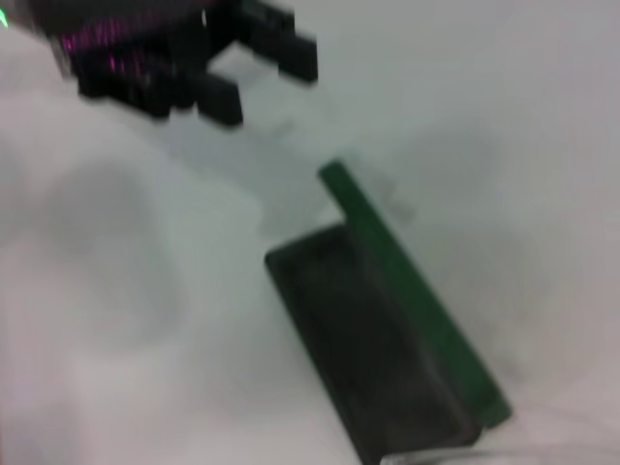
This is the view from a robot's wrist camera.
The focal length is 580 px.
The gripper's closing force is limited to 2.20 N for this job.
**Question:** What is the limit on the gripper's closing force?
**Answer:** The gripper's closing force is limited to 2.20 N.

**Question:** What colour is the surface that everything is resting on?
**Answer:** White

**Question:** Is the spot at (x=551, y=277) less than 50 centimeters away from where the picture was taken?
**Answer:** yes

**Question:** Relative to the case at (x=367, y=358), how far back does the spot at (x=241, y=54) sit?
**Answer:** about 18.0 centimeters

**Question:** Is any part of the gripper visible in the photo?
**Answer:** Yes, at the top left

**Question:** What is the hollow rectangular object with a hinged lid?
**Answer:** An open case

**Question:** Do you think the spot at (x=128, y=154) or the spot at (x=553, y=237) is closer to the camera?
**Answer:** the spot at (x=553, y=237)

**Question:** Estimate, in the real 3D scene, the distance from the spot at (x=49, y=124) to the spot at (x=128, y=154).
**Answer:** about 8.3 centimeters

